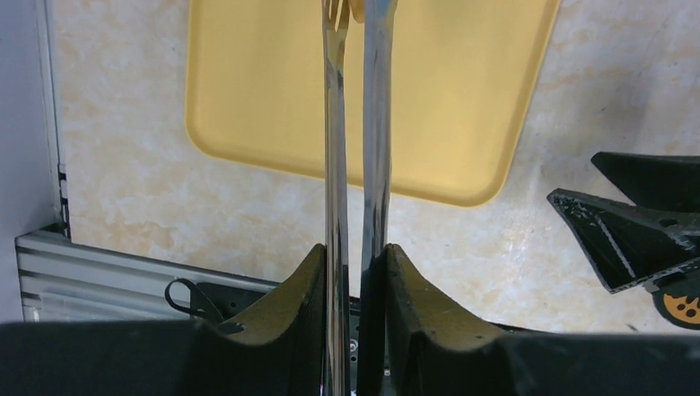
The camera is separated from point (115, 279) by 444 millimetres.
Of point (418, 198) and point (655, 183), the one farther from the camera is point (418, 198).
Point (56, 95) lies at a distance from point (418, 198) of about 384 millimetres.
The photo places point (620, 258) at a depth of 255 millimetres.
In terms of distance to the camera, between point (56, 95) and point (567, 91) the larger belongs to point (56, 95).
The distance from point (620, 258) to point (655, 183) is 78 millimetres.
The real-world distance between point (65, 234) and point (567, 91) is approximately 556 millimetres.
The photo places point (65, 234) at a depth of 456 millimetres.
